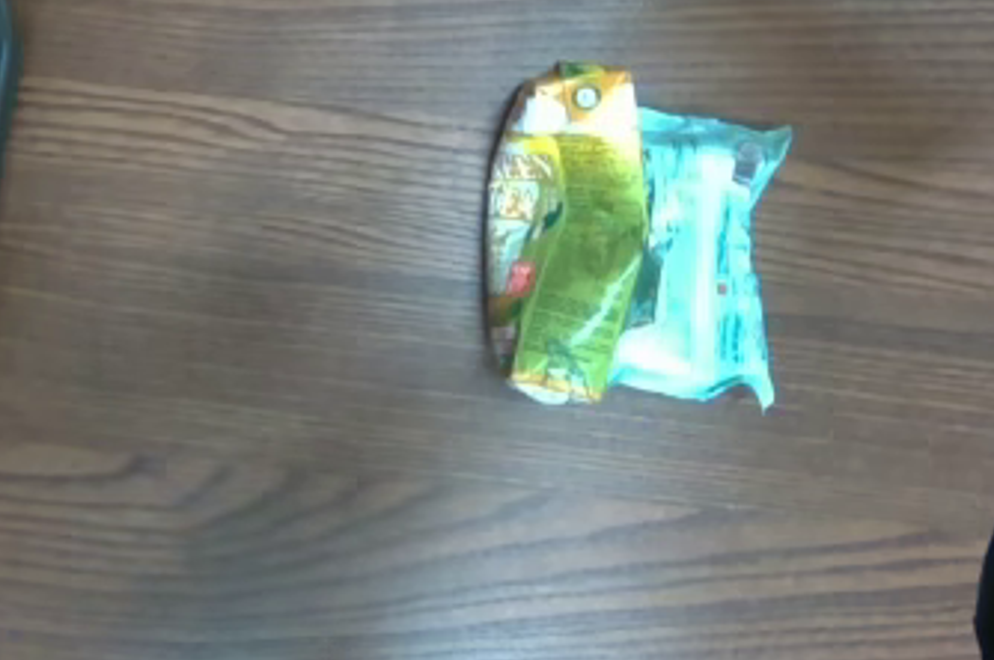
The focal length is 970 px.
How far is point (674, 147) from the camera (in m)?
0.41
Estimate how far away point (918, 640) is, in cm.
43.2
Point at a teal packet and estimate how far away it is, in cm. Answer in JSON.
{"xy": [694, 346], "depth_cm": 40.1}
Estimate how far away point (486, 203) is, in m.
0.44
